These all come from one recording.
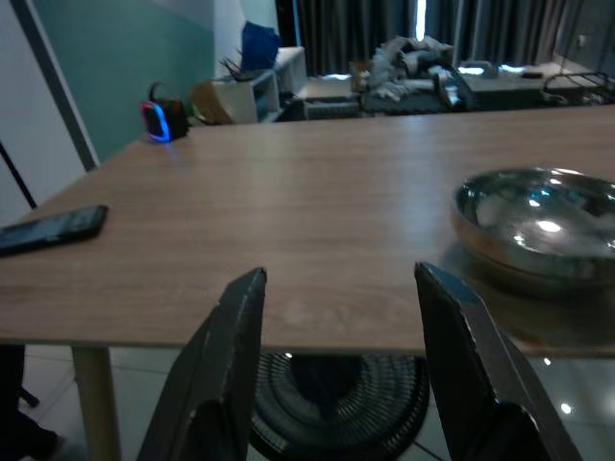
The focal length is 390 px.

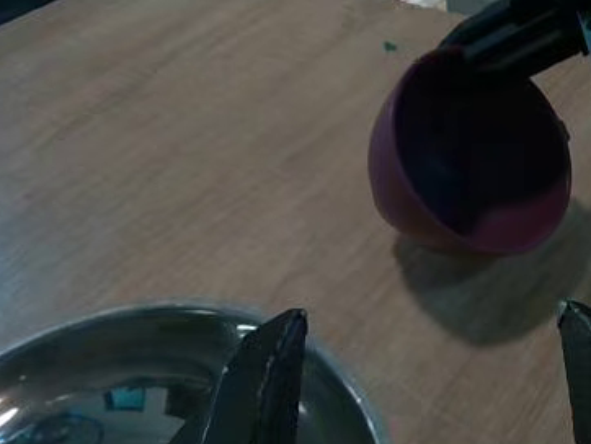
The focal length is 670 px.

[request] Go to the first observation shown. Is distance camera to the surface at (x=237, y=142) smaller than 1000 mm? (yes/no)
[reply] yes
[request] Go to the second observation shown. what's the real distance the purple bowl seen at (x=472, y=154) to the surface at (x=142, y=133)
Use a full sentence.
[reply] The distance from the purple bowl seen at (x=472, y=154) to the surface at (x=142, y=133) is 257 mm.
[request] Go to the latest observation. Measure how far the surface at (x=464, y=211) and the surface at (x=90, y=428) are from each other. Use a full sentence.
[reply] distance from the surface at (x=464, y=211) to the surface at (x=90, y=428) is roughly 189 mm
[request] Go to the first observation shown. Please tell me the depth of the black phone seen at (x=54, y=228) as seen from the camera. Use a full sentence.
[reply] The black phone seen at (x=54, y=228) lies at roughly 513 mm from the camera.
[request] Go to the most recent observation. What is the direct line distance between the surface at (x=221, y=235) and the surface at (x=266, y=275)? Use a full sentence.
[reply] The real-world distance between the surface at (x=221, y=235) and the surface at (x=266, y=275) is approximately 45 mm.
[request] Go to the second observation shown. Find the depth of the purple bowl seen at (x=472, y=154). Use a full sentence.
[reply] Judging by eye, the purple bowl seen at (x=472, y=154) is 322 mm from the camera.
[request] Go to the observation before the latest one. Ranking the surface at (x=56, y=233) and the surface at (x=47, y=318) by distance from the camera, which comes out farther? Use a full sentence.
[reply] Of the surface at (x=56, y=233) and the surface at (x=47, y=318), the more remote from the camera is the surface at (x=56, y=233).
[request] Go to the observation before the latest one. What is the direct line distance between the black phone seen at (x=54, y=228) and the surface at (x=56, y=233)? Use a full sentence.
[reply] The distance separating the black phone seen at (x=54, y=228) and the surface at (x=56, y=233) is roughly 21 mm.
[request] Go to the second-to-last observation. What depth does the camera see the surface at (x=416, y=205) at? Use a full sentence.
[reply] The image puts the surface at (x=416, y=205) at a depth of 491 mm.
